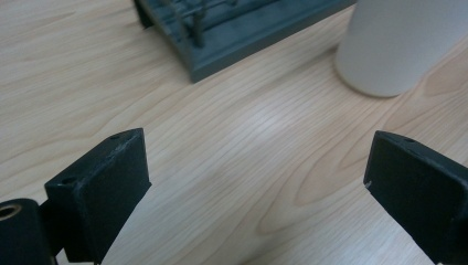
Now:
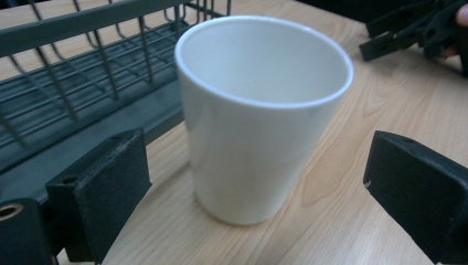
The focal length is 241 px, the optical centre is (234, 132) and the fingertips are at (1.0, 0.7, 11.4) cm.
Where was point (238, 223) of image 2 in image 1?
[372, 94]
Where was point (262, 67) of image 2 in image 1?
out of view
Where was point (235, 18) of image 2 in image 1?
out of view
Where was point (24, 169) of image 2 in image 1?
[216, 31]
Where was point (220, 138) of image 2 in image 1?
out of view
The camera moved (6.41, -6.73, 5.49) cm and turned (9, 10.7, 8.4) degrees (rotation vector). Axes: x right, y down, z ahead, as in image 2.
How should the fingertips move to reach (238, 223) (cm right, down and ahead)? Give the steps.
In image 1: (372, 94)
Lens distortion: small
With the camera's turn undone = (372, 94) rotated by (-9, -10.7, -8.4) degrees = (312, 119)
Parallax in y = 119 - 223 = -104 px
Pixels from centre = 119 - 132 = -13 px
Depth = (focal length × move down - pixels from centre × move ahead) / parallax = (241 × (-6.73) - (-13) × 5.49) / (-104) = (-1621.93 - (-71.37)) / (-104) = -1550.56 / (-104) = 14.9 cm
Right of the camera = (x - centre x) × depth / focal length = (238 - 234) × 14.9 / 241 = 0.2 cm
Down from the camera = (y - centre y) × depth / focal length = (223 - 132) × 14.9 / 241 = 5.6 cm
Offset = (right, down, depth) - fingertips = (0.2, 5.6, 14.9) - (1.0, 0.7, 11.4) = (-0.8, 4.9, 3.5) cm
Between the fingers? no
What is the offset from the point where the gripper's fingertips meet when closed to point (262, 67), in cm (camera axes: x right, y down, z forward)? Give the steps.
In image 1: out of view, so can't triangulate
Depth by eye ≈ 14.0 cm
Right of the camera = (x - centre x) × depth / focal length = (262 - 234) × 14.0 / 241 = 1.6 cm
Down from the camera = (y - centre y) × depth / focal length = (67 - 132) × 14.0 / 241 = -3.8 cm
Offset = (right, down, depth) - fingertips = (1.6, -3.8, 14.0) - (1.0, 0.7, 11.4) = (0.6, -4.5, 2.6) cm
Between the fingers? no
